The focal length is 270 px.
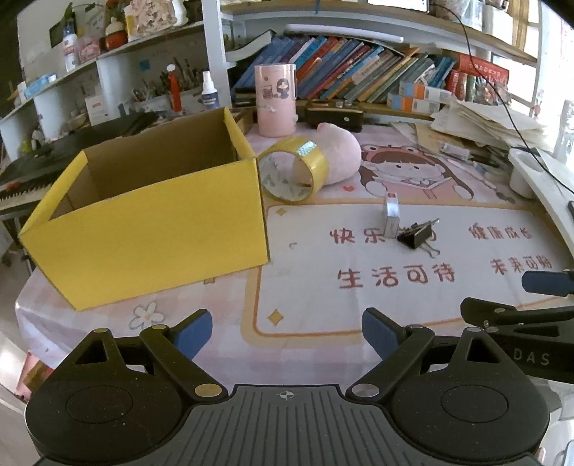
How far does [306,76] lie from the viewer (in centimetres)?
63.6

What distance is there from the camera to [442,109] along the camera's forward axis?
598 millimetres

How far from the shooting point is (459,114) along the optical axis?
541 millimetres

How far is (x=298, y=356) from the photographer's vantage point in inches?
8.26

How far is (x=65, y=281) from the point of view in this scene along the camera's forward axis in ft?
0.679

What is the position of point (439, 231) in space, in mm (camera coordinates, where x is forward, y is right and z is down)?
(315, 201, -21)

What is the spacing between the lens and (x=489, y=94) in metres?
0.534

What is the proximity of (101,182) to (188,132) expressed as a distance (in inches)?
6.60

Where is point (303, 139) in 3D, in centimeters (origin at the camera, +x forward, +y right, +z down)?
(33.0, 1.9, -14.0)

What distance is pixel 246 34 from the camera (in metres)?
0.688

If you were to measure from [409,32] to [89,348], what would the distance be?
968 mm

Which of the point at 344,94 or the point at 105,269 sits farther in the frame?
the point at 344,94

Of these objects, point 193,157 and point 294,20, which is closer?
point 193,157

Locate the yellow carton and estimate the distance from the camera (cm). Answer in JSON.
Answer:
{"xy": [144, 215], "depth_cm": 19.8}

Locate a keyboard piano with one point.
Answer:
(22,179)

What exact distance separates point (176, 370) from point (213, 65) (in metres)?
0.703

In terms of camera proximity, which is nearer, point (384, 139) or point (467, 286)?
point (467, 286)

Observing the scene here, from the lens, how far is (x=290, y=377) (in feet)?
0.647

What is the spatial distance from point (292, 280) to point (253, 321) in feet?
0.198
